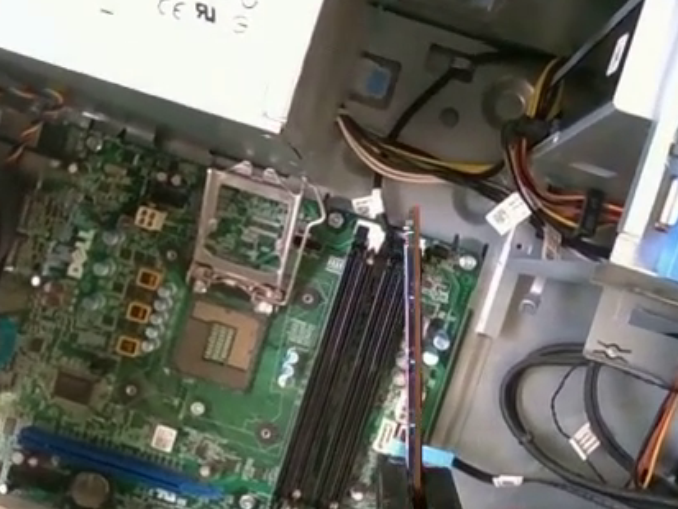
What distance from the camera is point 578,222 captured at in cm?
31.0

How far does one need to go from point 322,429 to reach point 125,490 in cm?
11.2

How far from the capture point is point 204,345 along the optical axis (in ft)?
1.117

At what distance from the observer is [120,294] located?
0.345 meters

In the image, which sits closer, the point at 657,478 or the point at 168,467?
the point at 657,478

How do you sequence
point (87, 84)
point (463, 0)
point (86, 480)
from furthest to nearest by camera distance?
point (86, 480)
point (87, 84)
point (463, 0)

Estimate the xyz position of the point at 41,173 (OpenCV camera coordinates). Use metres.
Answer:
(-0.144, -0.039, 0.323)

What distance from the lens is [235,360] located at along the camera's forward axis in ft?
1.113

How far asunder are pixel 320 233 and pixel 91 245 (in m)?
0.121

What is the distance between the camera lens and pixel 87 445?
34.1 cm

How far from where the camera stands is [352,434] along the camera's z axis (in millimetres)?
333

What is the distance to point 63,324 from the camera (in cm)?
34.7

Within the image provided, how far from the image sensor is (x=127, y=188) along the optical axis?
344 mm

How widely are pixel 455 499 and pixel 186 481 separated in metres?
0.234

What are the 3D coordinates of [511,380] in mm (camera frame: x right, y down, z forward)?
(93, 67, 342)

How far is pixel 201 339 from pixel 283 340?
1.68 inches

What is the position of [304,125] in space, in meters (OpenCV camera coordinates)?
(-0.012, -0.046, 0.236)

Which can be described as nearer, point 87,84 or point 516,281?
point 87,84

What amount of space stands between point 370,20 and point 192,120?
0.488 ft

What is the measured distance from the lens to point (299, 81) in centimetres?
20.1

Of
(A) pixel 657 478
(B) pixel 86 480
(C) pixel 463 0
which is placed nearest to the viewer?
(C) pixel 463 0

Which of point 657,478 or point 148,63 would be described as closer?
point 148,63
